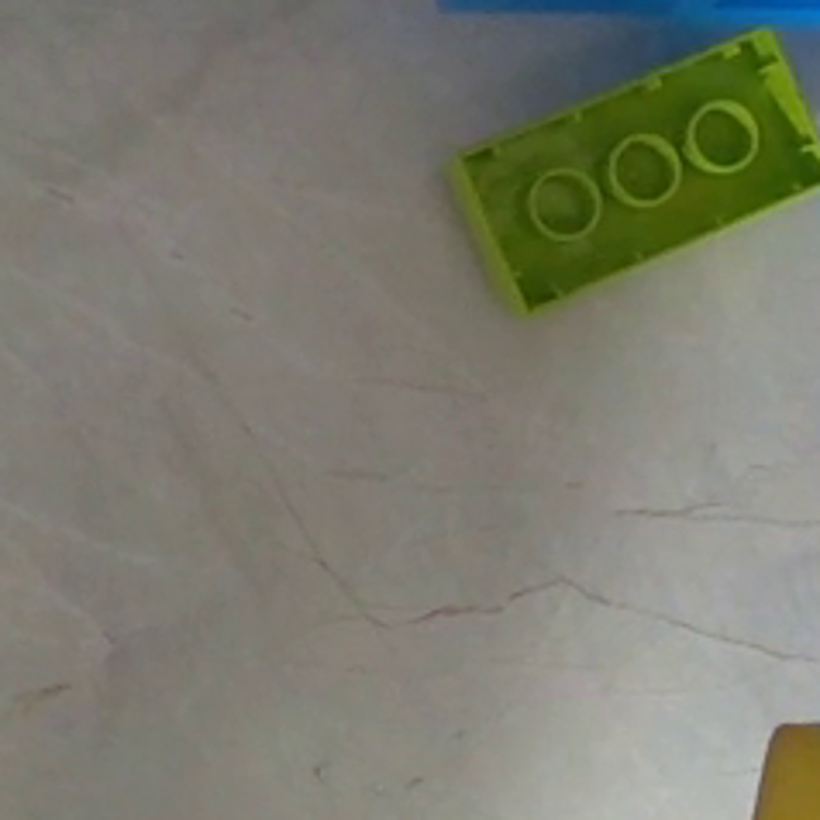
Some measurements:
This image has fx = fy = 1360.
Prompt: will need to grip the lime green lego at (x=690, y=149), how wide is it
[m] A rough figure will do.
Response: 0.03 m.

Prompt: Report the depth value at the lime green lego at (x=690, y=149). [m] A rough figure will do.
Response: 0.24 m.

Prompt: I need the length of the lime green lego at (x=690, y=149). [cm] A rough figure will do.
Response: 7 cm.

